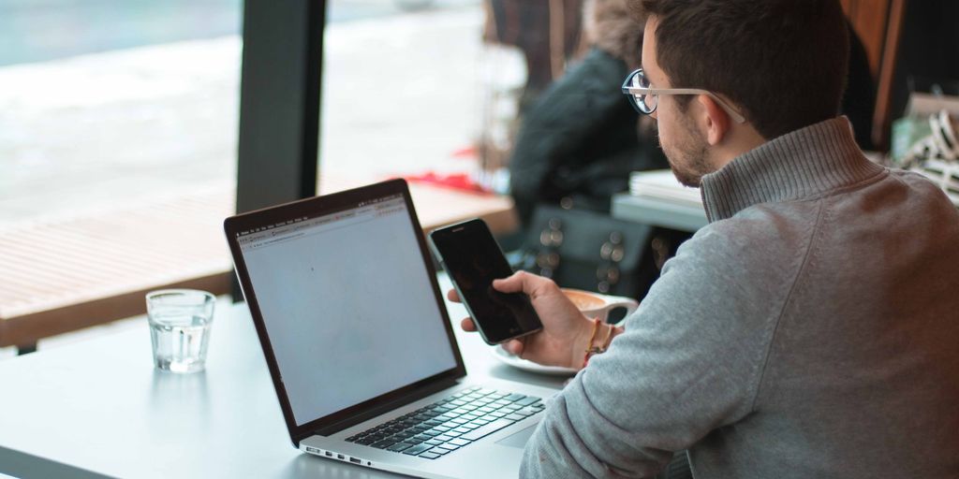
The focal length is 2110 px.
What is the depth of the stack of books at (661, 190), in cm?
336.5
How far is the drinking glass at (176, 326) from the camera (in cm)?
226.5
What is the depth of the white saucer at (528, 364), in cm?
231.5
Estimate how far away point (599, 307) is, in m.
2.402
